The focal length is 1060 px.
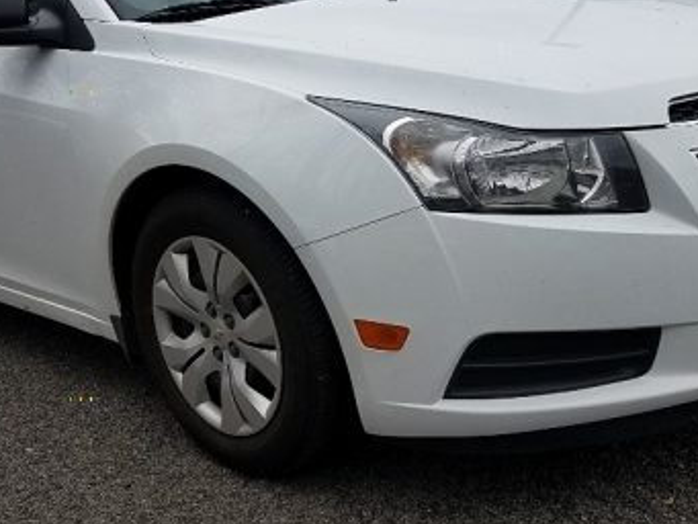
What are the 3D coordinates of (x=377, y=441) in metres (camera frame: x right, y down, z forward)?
(0.06, 0.40, 2.44)

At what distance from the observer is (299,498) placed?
2.58 meters

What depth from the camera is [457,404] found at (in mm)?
2278

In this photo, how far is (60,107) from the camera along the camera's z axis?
287cm

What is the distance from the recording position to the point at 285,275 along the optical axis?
238cm

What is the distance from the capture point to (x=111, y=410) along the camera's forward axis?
3147 millimetres

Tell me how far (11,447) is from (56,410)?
0.23 meters

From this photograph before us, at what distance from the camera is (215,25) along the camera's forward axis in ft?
8.87

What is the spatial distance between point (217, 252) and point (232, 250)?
0.07 m

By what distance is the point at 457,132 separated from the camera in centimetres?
219

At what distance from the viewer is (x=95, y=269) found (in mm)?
2904

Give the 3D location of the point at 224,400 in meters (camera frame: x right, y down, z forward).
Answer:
(-0.31, 0.34, 2.65)

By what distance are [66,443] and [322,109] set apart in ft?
4.20

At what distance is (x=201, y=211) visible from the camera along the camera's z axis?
8.31ft

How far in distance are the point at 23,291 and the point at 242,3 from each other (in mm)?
1101

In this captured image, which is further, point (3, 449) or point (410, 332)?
point (3, 449)

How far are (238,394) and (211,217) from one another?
437mm

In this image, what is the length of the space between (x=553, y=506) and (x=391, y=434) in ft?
1.40

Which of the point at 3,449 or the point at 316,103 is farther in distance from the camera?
the point at 3,449

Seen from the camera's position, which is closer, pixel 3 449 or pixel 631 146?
pixel 631 146

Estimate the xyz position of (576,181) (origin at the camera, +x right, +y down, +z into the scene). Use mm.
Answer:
(464, -166, 2185)
